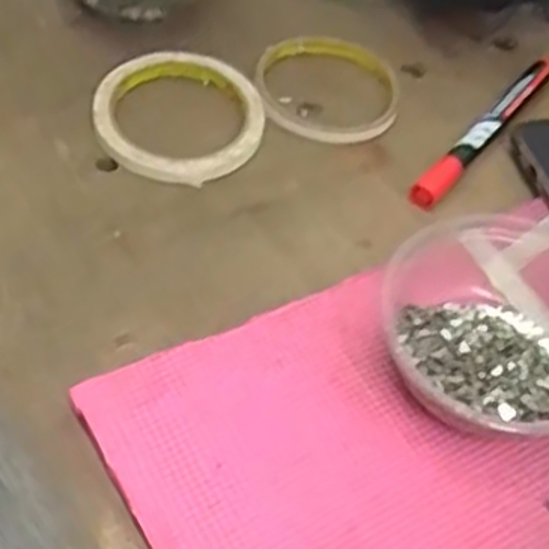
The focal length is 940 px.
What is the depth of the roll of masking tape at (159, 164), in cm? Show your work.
Edges: (92, 120), (266, 120)
True size ≈ 10.1 cm
Apparent size = 266 − 92 = 174 px
Distance = focal length × true size ÷ apparent size = 940 × 10.1 ÷ 174 = 54.6 cm
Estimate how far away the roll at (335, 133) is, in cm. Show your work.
Edges: (255, 86), (398, 86)
True size ≈ 8.5 cm
Apparent size = 398 − 255 = 143 px
Distance = focal length × true size ÷ apparent size = 940 × 8.5 ÷ 143 = 55.9 cm
